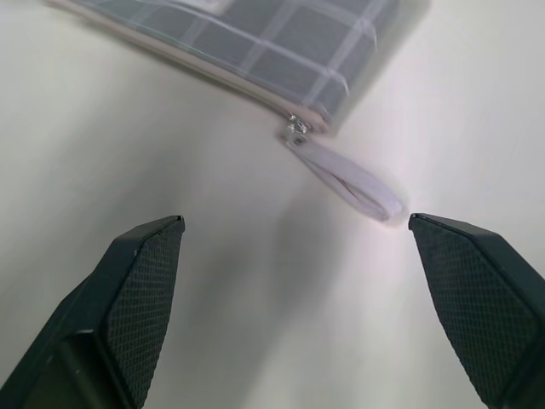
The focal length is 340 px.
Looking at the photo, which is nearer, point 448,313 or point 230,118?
point 448,313

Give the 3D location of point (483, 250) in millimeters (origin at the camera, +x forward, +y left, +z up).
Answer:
(70, -45, -10)

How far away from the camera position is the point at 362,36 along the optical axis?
0.181 meters

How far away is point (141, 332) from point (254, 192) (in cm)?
9.8

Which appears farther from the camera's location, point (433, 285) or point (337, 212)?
point (337, 212)

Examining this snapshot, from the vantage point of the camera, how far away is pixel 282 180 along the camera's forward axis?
0.525ft

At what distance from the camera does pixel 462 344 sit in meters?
0.074

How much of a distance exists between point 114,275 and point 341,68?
0.154 m

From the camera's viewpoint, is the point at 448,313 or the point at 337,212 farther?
the point at 337,212

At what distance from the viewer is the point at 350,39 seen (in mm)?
180

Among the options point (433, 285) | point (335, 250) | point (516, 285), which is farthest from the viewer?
point (335, 250)

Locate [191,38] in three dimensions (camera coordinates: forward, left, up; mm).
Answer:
(186, 43, 92)

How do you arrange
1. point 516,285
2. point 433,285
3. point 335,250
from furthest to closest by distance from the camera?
1. point 335,250
2. point 433,285
3. point 516,285

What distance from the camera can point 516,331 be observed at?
0.059 metres

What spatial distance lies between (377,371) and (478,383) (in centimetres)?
5.7

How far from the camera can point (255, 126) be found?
0.173 m

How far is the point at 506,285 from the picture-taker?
0.203 ft

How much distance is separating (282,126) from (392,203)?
6.6 centimetres

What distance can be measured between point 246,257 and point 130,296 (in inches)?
3.17

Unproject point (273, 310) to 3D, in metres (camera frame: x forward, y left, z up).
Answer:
(0.134, -0.002, -0.042)

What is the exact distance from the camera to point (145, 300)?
2.75 inches

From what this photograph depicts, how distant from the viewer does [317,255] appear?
0.471ft
